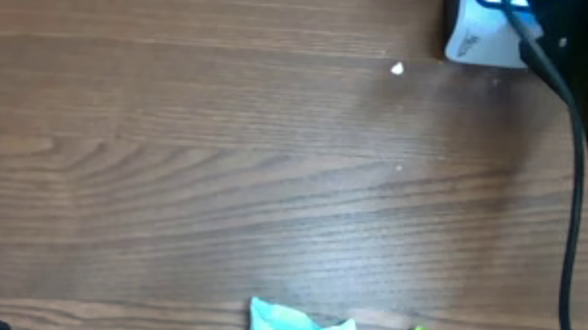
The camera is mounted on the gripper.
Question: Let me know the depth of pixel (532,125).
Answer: 21.3 inches

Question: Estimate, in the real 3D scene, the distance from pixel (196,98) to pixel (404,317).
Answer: 9.6 inches

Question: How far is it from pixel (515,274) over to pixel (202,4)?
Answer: 13.7 inches

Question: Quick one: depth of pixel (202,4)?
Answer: 21.6 inches

